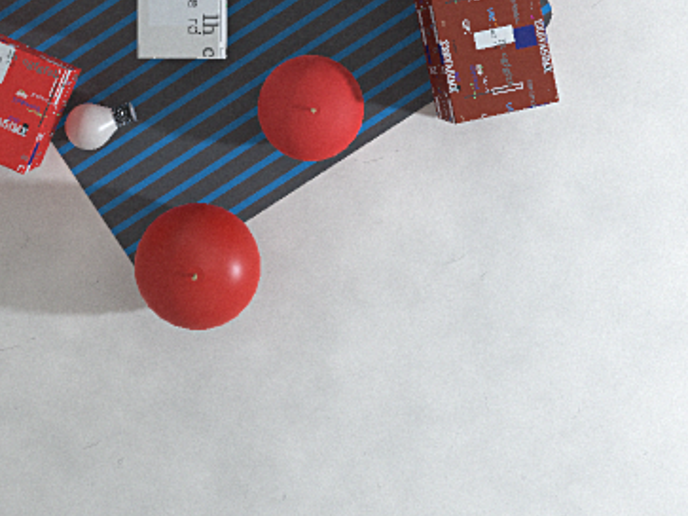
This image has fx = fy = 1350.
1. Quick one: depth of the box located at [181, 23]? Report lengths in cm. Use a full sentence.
The camera depth at the box located at [181, 23] is 72.4 centimeters.
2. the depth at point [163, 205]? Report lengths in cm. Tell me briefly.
The depth of point [163, 205] is 91.8 centimeters.
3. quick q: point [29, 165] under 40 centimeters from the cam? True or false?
False
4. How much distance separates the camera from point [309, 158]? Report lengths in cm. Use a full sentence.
Seen from the camera, point [309, 158] lies at a depth of 87.5 centimeters.
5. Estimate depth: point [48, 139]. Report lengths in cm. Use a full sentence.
From the viewpoint of this photo, point [48, 139] is 88.9 centimeters away.
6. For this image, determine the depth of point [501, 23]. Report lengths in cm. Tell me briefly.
By my estimate, point [501, 23] is 83.4 centimeters from the camera.
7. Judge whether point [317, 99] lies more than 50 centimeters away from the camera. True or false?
True
